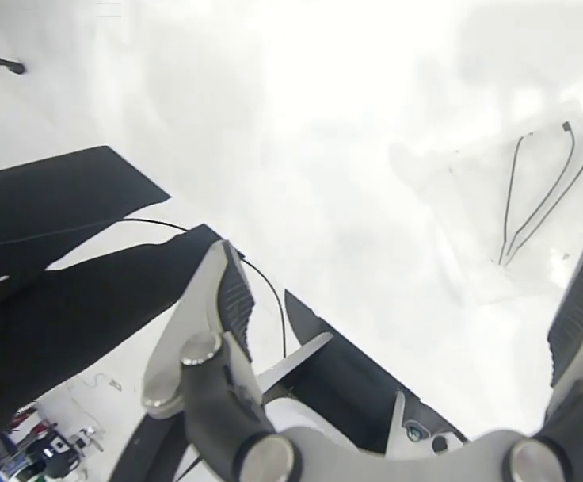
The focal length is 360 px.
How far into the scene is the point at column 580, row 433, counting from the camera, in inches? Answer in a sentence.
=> Along the camera's viewing axis, the point at column 580, row 433 is 2.0 in out.
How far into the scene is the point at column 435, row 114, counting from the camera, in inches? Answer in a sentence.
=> The range from the camera to the point at column 435, row 114 is 7.9 in.
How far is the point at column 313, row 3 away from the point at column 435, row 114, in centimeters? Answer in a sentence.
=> In the real scene, the point at column 313, row 3 and the point at column 435, row 114 are separated by 10.8 cm, point to point.
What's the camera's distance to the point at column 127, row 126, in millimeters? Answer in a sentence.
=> The range from the camera to the point at column 127, row 126 is 421 mm.
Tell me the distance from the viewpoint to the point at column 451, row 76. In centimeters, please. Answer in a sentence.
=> The estimated depth of the point at column 451, row 76 from the camera is 18.5 cm.
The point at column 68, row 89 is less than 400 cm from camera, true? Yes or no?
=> Yes
